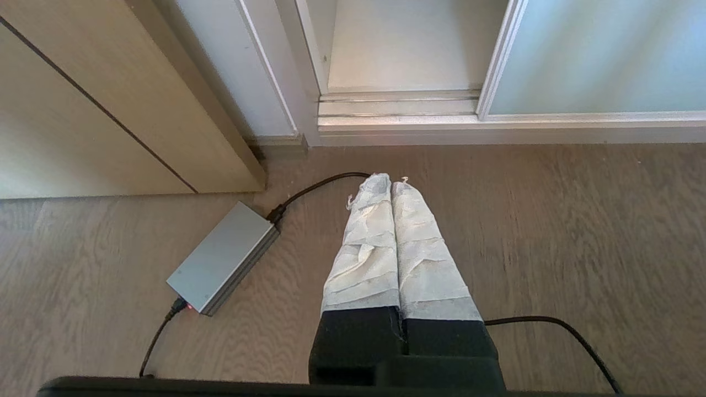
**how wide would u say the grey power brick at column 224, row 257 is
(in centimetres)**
10.8 centimeters

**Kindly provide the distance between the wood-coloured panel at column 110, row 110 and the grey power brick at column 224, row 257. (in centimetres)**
31.1 centimeters

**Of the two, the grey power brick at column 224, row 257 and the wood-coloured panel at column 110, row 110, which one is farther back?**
The grey power brick

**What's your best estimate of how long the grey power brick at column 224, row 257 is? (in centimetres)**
20.7 centimeters

